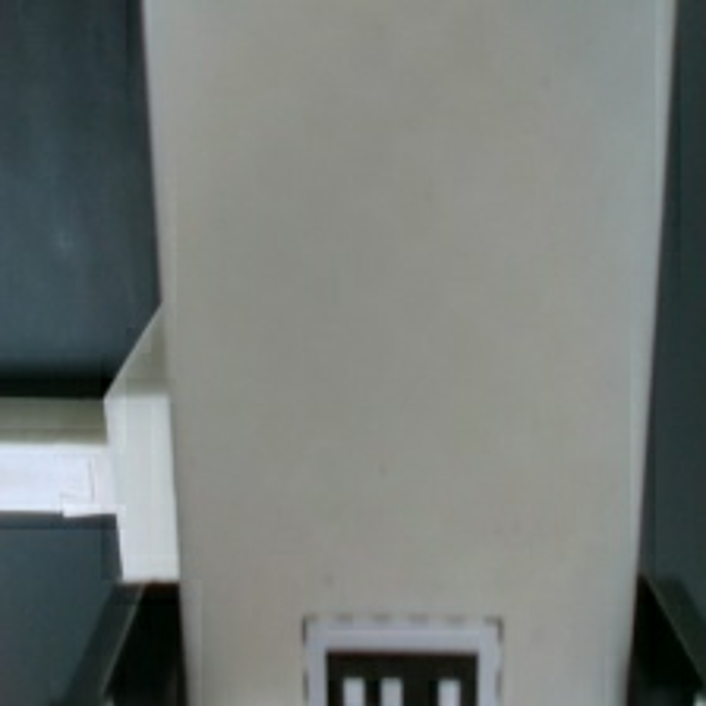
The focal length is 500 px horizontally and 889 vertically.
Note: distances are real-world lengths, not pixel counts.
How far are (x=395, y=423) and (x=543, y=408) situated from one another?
0.019 meters

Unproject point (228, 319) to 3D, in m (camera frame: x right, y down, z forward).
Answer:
(-0.016, -0.002, 0.062)

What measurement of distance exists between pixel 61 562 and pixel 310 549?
0.846 ft

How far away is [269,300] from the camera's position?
0.203ft

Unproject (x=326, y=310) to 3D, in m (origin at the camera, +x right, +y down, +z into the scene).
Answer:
(-0.004, -0.003, 0.062)

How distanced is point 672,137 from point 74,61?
0.277m

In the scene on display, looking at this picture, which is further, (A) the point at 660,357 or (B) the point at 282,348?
(A) the point at 660,357

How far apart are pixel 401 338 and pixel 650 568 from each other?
0.932 ft

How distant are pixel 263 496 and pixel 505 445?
0.032m

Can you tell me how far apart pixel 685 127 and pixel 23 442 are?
1.048 feet

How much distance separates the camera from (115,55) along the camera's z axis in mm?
225

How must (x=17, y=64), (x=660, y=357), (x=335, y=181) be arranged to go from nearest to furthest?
(x=335, y=181) → (x=17, y=64) → (x=660, y=357)

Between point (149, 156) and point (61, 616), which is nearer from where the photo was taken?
point (149, 156)

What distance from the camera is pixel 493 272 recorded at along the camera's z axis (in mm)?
61

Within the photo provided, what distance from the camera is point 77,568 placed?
26.9 centimetres

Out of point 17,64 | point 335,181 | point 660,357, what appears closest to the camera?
point 335,181

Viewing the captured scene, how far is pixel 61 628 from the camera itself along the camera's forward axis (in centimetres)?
27.6

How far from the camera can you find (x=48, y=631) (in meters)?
0.276

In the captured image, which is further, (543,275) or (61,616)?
(61,616)

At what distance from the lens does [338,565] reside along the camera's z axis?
0.220 feet

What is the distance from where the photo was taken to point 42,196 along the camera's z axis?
23.5 centimetres

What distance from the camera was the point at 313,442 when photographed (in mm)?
65

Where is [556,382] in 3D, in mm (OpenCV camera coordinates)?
(25, 3, 63)
